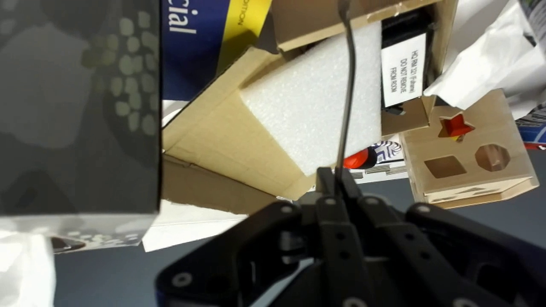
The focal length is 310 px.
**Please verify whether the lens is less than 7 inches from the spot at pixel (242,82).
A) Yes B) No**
B) No

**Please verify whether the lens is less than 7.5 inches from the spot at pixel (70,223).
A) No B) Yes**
B) Yes

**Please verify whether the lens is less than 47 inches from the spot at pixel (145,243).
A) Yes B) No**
A) Yes

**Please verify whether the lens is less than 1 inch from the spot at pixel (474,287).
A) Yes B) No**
B) No

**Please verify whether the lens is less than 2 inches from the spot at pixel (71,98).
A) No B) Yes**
A) No

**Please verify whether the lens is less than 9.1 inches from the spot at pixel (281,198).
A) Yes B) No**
B) No

